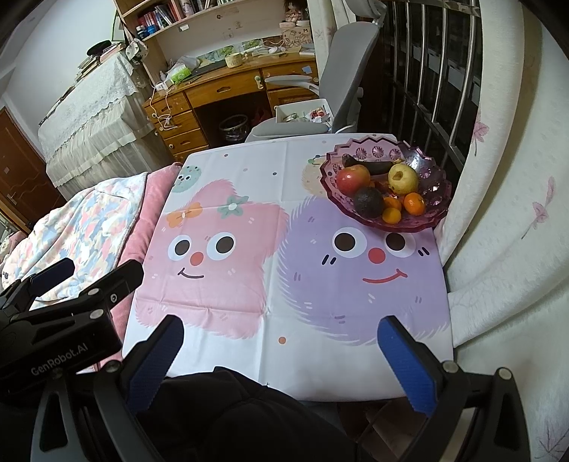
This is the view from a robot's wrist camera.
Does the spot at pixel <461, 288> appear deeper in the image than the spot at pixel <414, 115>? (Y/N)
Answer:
N
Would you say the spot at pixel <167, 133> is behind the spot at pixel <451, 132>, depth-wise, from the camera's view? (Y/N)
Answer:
Y
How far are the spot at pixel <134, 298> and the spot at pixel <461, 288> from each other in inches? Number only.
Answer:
27
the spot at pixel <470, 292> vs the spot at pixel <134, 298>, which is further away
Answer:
spot at pixel <134, 298>
